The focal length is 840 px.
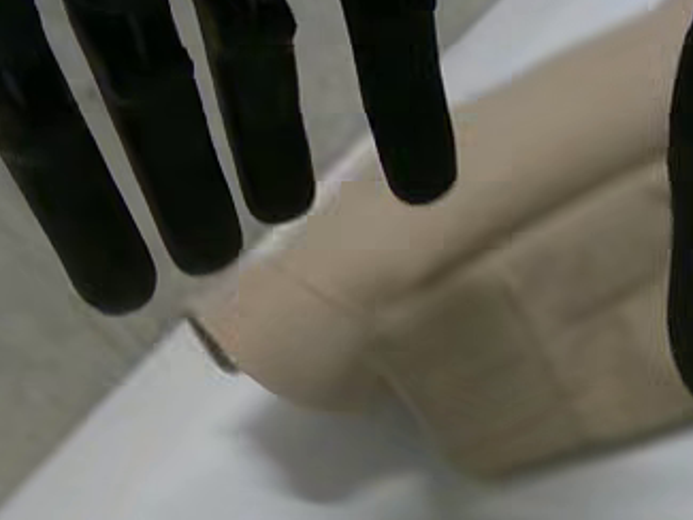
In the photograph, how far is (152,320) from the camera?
22.99 inches

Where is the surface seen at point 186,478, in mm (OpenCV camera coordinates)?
(-66, 90, 338)

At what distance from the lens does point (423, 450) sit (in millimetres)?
239

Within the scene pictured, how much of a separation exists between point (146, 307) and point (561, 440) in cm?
42.9

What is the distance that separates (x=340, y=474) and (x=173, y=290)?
361 millimetres

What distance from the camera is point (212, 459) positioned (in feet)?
1.110

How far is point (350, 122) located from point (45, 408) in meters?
0.336

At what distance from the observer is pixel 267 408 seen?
1.131ft

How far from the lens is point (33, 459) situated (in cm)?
52.2

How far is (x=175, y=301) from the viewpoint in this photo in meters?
0.596

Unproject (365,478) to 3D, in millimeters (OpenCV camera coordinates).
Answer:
(6, 66, 246)

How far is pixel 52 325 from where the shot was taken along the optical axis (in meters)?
0.544

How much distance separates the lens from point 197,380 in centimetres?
44.7

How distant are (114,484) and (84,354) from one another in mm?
176

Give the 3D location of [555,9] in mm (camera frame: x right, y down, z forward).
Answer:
(150, -179, 619)

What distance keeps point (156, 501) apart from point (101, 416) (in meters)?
0.201

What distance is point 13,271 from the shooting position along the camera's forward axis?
536mm
